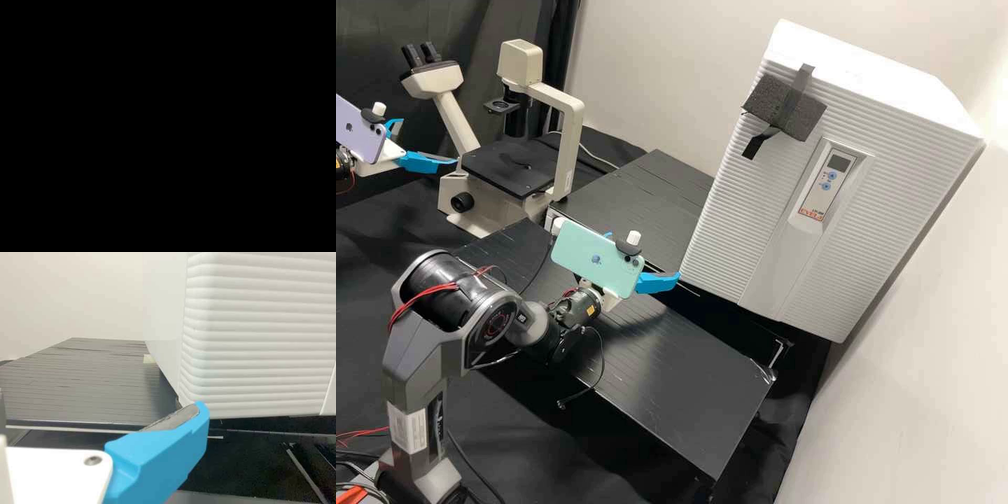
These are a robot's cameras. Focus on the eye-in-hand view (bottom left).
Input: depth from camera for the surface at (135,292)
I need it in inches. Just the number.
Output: 24.3
